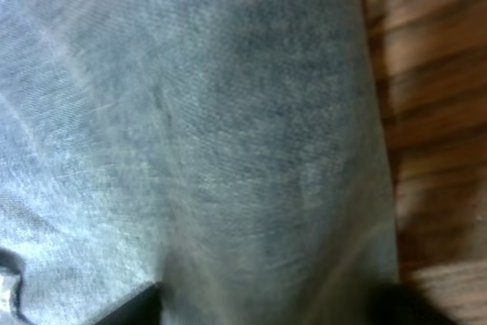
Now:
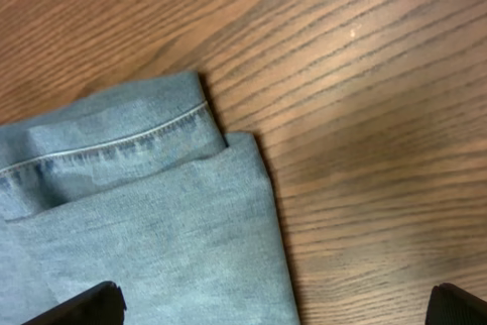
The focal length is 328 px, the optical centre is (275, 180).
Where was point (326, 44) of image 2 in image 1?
out of view
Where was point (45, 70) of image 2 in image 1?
out of view
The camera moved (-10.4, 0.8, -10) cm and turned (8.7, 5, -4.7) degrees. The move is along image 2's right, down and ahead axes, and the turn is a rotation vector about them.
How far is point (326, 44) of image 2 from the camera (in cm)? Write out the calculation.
Same point in image 1: out of view, so can't triangulate
Depth by eye ≈ 19.6 cm
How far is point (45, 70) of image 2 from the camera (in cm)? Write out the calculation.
Same point in image 1: out of view, so can't triangulate
Depth by eye ≈ 25.5 cm
